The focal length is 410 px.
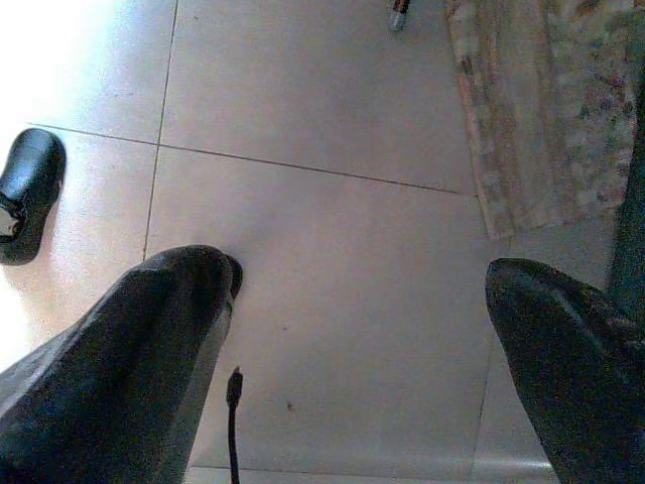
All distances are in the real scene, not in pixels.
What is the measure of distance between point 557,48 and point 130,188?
710mm

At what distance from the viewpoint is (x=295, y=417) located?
0.671m

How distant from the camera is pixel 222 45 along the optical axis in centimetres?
59.1

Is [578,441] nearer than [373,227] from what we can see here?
Yes

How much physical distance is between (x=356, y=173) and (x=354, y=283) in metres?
0.175

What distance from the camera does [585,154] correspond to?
2.269 feet

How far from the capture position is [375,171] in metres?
0.646

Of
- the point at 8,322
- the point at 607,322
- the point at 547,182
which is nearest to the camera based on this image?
the point at 607,322

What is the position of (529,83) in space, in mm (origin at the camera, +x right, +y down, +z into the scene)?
(339, -252, 666)

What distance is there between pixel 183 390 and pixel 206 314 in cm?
1.7

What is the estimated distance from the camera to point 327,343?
664 millimetres

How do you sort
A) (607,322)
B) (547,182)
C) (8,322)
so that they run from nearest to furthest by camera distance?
(607,322) < (8,322) < (547,182)

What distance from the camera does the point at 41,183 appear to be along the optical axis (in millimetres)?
574

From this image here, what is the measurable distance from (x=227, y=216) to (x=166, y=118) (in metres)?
0.166

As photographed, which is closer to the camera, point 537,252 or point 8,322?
point 8,322

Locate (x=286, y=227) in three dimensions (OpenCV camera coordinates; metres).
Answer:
(-0.056, -0.015, 0.636)

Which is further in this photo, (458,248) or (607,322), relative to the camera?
(458,248)

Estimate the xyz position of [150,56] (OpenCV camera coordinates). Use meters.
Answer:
(-0.245, -0.257, 0.580)

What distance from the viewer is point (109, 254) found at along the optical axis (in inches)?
23.90

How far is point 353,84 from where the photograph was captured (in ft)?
2.048

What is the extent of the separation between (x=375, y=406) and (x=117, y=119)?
1.985ft

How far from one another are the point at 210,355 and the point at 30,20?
67.4 cm

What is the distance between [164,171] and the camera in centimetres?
60.5
